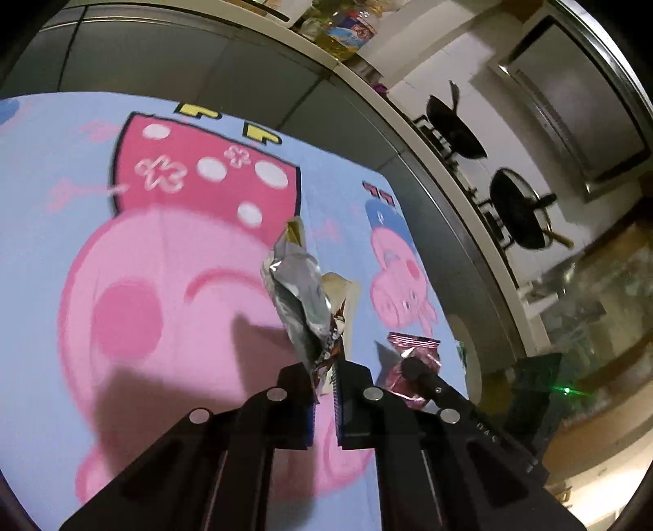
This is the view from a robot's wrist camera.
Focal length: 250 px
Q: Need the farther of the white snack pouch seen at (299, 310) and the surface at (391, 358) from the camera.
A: surface at (391, 358)
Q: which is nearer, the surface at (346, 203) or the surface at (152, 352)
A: surface at (152, 352)
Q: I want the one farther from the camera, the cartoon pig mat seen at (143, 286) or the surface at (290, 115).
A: surface at (290, 115)
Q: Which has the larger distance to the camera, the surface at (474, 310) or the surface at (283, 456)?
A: surface at (474, 310)
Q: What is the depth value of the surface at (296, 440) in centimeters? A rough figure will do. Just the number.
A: 7
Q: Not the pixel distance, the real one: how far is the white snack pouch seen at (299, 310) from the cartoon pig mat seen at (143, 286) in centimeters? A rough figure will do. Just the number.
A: 9
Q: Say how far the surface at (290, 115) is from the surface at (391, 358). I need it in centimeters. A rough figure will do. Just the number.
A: 85
